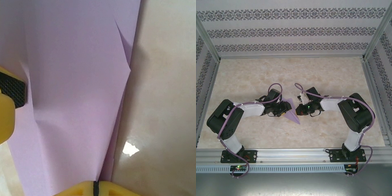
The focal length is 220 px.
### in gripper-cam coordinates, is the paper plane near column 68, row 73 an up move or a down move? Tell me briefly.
Needs to go up.

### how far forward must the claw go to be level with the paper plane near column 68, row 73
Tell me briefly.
Looks like 2.8 cm.

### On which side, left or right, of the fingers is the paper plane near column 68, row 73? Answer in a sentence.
The answer is left.

